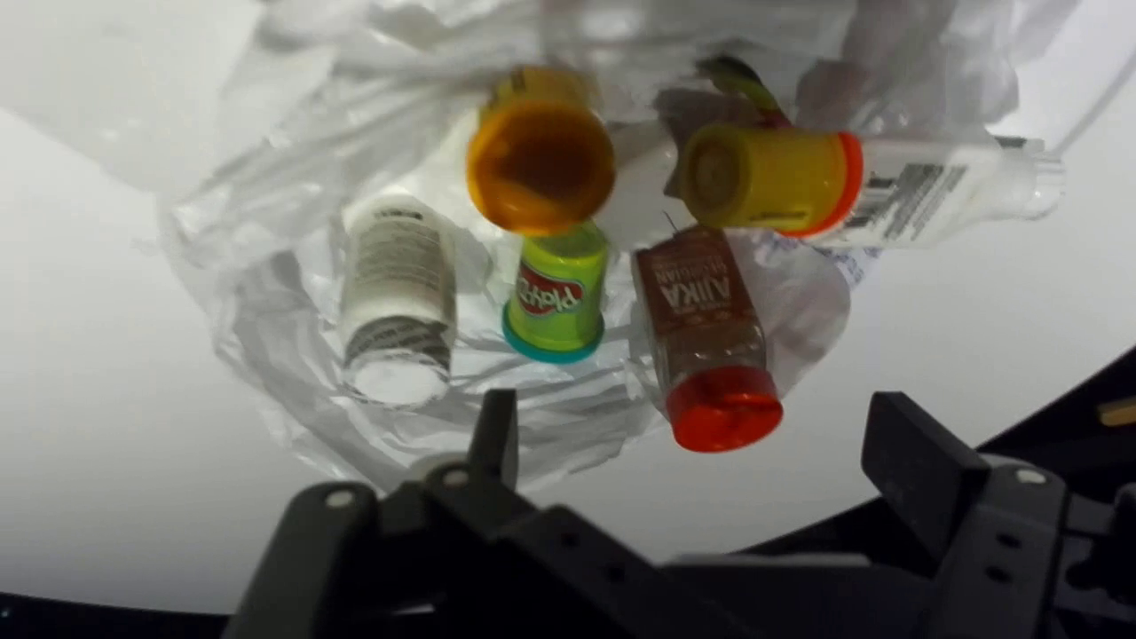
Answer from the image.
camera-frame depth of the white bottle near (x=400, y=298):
9.6 inches
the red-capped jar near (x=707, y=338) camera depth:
10.2 inches
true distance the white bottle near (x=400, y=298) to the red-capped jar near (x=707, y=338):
4.7 inches
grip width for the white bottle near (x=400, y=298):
1.7 inches
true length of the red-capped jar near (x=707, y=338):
3.8 inches
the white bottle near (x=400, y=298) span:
3.6 inches
